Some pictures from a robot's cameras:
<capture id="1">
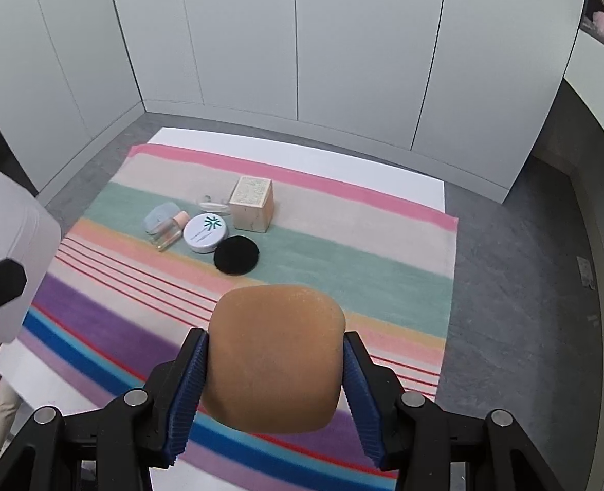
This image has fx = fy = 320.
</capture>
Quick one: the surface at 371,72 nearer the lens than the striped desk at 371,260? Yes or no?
no
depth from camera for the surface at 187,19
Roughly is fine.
about 97 centimetres
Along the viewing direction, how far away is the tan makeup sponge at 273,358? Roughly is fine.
about 10 centimetres
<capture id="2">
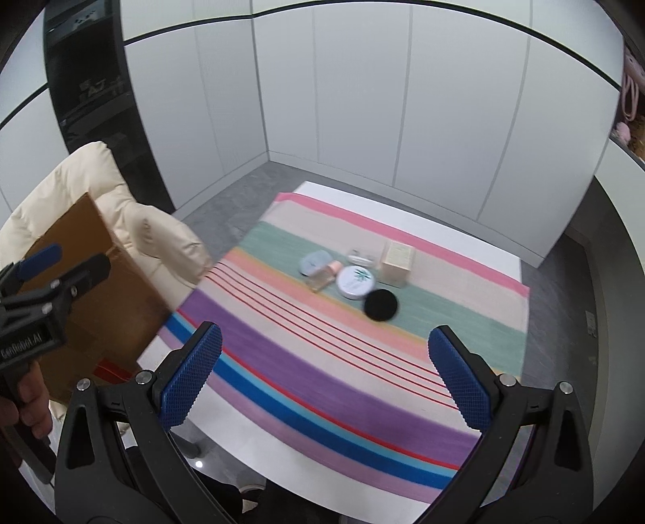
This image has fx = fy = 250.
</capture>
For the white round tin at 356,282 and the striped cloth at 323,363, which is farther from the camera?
the white round tin
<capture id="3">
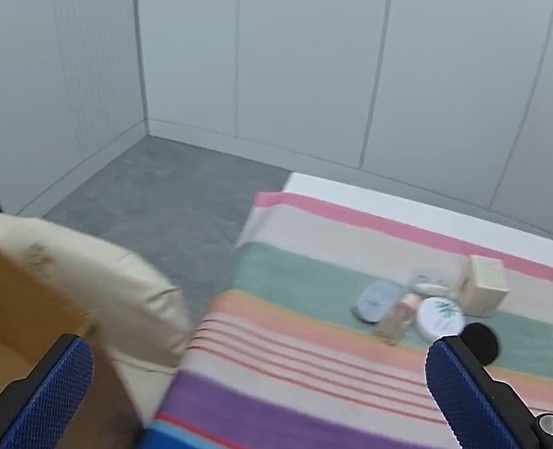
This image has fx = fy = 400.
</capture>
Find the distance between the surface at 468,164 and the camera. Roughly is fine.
about 115 centimetres
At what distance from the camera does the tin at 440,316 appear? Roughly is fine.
about 40 centimetres
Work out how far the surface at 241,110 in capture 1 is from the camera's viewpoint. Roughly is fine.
about 127 centimetres
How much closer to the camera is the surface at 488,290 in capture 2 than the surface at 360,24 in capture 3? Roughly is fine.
65 centimetres
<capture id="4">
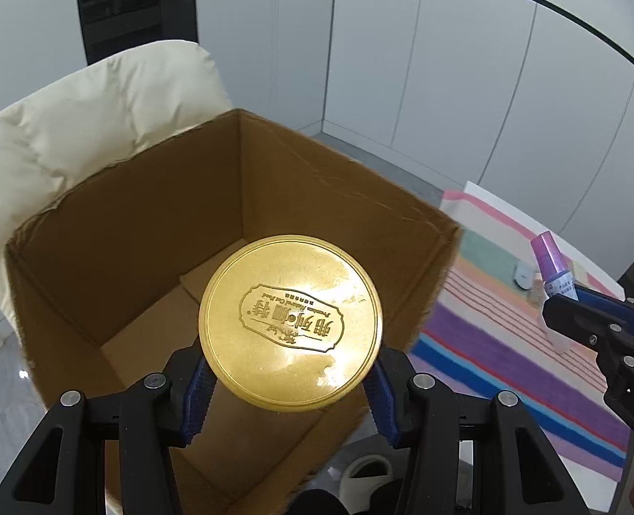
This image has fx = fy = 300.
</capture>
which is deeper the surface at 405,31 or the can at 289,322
the surface at 405,31
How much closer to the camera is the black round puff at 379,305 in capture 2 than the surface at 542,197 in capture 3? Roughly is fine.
73 centimetres
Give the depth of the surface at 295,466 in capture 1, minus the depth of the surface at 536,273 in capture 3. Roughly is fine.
-23 centimetres
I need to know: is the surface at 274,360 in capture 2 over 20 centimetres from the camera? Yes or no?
yes
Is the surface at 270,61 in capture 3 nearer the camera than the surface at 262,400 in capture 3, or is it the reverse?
the surface at 262,400 in capture 3
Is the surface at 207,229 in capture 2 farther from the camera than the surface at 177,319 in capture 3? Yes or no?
yes
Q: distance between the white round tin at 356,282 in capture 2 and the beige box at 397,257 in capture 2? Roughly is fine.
about 7 centimetres
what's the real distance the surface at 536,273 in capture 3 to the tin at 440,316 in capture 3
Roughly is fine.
about 21 centimetres
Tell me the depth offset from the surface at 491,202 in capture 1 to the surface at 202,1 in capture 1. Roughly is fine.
about -22 centimetres
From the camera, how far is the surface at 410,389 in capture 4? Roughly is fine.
about 8 centimetres
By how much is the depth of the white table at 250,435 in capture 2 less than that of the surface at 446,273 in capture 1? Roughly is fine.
14 centimetres
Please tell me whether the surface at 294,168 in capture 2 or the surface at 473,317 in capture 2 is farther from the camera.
the surface at 294,168 in capture 2
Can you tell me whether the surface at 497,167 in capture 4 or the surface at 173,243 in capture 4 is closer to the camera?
the surface at 173,243 in capture 4
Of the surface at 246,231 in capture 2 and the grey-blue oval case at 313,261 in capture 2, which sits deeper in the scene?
the surface at 246,231 in capture 2
